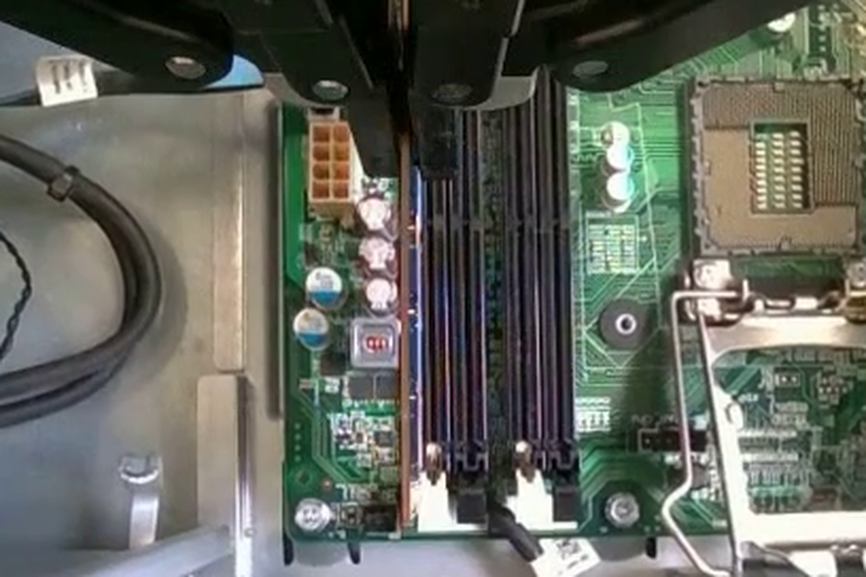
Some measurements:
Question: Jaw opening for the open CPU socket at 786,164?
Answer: Roughly 3.9 centimeters.

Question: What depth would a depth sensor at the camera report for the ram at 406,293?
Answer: Roughly 19.1 centimeters.

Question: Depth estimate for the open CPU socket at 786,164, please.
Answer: Roughly 20.0 centimeters.

